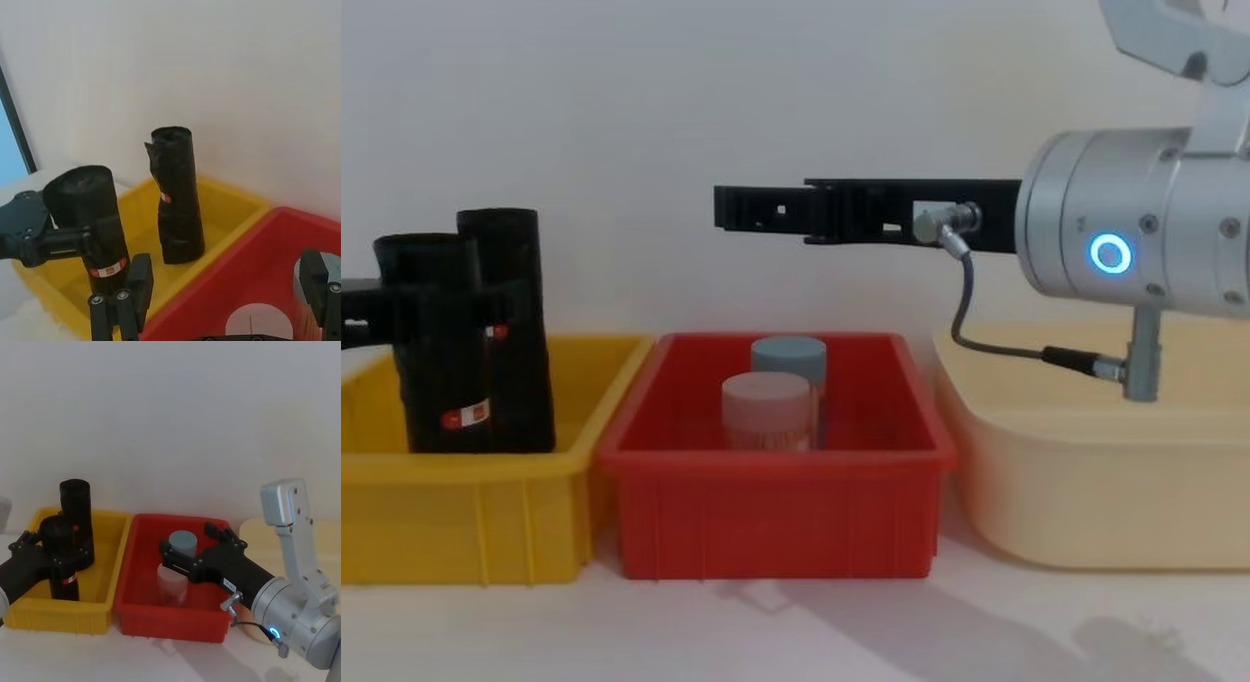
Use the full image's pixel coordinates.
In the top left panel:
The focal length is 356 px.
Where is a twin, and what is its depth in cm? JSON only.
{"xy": [174, 198], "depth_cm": 38.4}
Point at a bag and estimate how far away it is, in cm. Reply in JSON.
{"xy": [93, 225], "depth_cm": 29.4}
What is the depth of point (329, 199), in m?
0.39
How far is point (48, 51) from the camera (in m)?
0.59
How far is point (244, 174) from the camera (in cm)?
44.8
